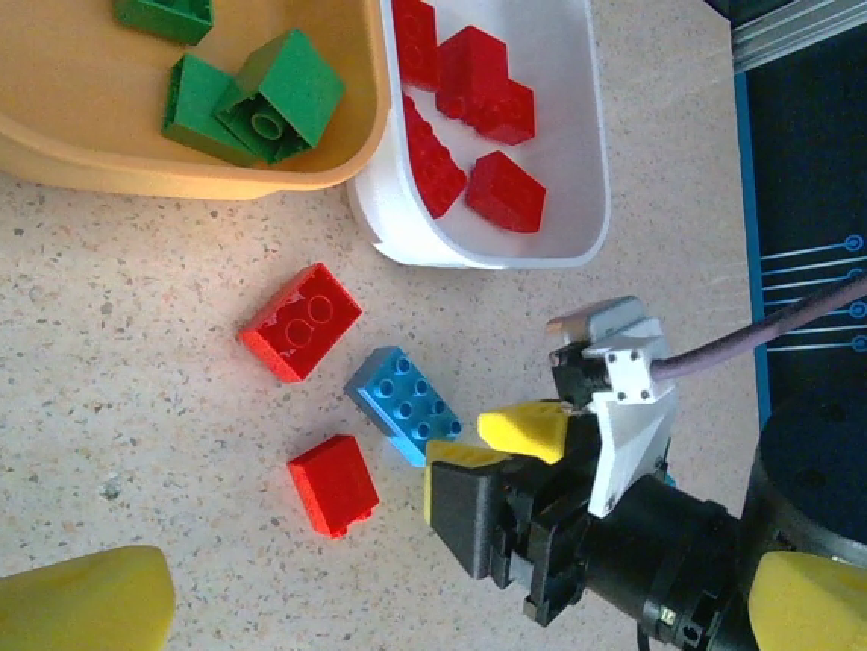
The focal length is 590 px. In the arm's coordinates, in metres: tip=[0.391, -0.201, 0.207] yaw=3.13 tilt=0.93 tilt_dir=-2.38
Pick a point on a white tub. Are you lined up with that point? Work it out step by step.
White tub: pixel (547, 34)
Where the gripper would land if it went straight down: (125, 490)
Offset right in the image ≈ 0.211 m
Offset up in the image ≈ 0.275 m
Image right, in the arm's axes = (cos(yaw), sin(yaw)) = (cos(3.13), sin(3.13)) = (-1.000, 0.012)
Image up, in the arm's axes = (-sin(yaw), cos(yaw)) = (-0.012, -1.000)
Move = offset right × image right + offset up × image up = 0.211 × (-1.000, 0.012) + 0.275 × (-0.012, -1.000) = (-0.214, -0.272) m
Target = tip + move = (0.391, -0.201) + (-0.214, -0.272) = (0.177, -0.473) m
Distance to move = √((-0.214)² + (-0.272)²) = 0.346 m
Lined up (within 0.02 m)? 0.346 ≥ 0.02, so no
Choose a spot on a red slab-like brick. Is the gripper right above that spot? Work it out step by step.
Red slab-like brick: pixel (305, 319)
Where the gripper would land if it went straight down: (125, 490)
Offset right in the image ≈ 0.064 m
Offset up in the image ≈ 0.075 m
Image right, in the arm's axes = (cos(yaw), sin(yaw)) = (cos(3.13), sin(3.13)) = (-1.000, 0.012)
Image up, in the arm's axes = (-sin(yaw), cos(yaw)) = (-0.012, -1.000)
Move = offset right × image right + offset up × image up = 0.064 × (-1.000, 0.012) + 0.075 × (-0.012, -1.000) = (-0.065, -0.074) m
Target = tip + move = (0.391, -0.201) + (-0.065, -0.074) = (0.326, -0.275) m
Distance to move = √((-0.065)² + (-0.074)²) = 0.098 m
Lined up (within 0.02 m)? 0.098 ≥ 0.02, so no
